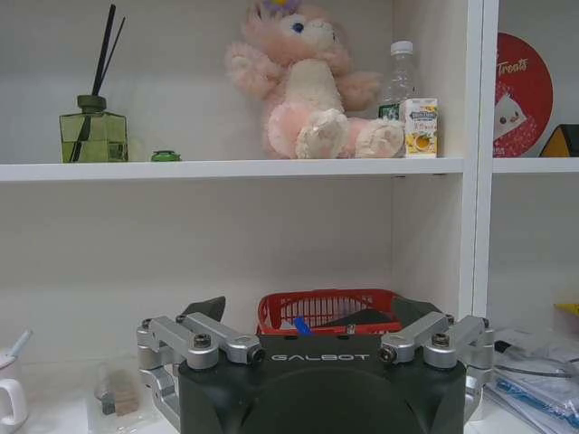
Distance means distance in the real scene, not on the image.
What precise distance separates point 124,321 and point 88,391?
0.131m

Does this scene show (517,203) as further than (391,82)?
Yes

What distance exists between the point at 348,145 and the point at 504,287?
489mm

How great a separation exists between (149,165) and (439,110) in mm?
382

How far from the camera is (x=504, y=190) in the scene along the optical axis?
0.691 meters

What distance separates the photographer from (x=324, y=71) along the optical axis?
52.1 cm

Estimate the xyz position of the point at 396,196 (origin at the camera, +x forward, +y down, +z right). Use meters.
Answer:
(0.651, -0.047, 0.194)

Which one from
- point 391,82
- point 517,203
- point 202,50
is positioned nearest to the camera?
point 391,82

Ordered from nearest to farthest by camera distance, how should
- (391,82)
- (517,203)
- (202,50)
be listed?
(391,82) < (202,50) < (517,203)

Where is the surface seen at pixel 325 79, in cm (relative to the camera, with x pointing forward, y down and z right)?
(51.9, -20.9, 5.1)

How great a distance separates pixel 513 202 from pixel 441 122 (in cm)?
33.3

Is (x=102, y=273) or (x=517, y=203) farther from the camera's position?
(x=517, y=203)

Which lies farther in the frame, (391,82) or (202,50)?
(202,50)

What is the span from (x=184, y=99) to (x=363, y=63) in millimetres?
325

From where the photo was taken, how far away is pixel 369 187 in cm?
66.6

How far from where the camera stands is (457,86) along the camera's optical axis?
1.444 feet

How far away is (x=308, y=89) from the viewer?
501 millimetres

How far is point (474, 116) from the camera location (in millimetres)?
426

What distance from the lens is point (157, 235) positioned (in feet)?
2.109

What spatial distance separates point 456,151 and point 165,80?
0.486m

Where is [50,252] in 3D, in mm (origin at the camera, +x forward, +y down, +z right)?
(632, 54, -428)

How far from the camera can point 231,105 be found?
0.631m

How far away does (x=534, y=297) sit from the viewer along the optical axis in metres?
0.721
